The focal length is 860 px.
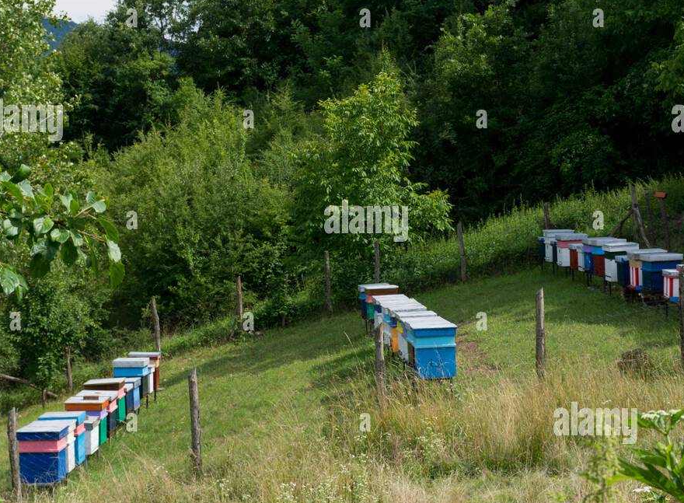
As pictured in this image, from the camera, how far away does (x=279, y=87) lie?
45137 millimetres

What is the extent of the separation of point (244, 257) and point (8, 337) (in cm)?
877

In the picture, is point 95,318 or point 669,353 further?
point 95,318

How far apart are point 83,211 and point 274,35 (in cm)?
4690

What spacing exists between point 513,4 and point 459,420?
30.6 meters

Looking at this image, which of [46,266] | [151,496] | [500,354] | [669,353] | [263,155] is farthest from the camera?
[263,155]

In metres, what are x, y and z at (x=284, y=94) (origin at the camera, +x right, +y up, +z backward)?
(-2.88, 7.82, -43.03)

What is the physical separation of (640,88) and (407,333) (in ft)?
69.3

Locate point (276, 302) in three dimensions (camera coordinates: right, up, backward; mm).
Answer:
(-2028, -1564, -26698)

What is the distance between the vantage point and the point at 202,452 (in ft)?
40.2

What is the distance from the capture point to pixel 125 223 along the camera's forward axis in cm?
3357

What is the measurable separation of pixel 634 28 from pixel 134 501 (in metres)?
26.7

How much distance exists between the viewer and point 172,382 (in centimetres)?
2091

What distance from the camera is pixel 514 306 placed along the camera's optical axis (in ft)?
63.5

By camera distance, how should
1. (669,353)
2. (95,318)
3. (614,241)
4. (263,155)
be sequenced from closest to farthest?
(669,353)
(614,241)
(95,318)
(263,155)

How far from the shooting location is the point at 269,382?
1744cm

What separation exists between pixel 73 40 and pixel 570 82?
31.0 meters

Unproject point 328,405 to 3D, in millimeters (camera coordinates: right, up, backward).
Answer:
(-198, -2260, -12636)

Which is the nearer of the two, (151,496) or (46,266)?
(46,266)

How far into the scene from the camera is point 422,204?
24252mm

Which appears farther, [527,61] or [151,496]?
[527,61]

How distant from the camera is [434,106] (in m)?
35.1

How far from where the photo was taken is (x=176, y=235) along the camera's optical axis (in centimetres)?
3106
